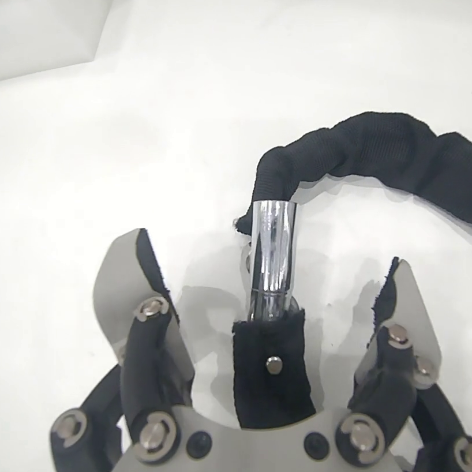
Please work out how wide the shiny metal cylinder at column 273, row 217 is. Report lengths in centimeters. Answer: 1.7 centimeters.
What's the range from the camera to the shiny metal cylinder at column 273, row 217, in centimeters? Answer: 10.5 centimeters.
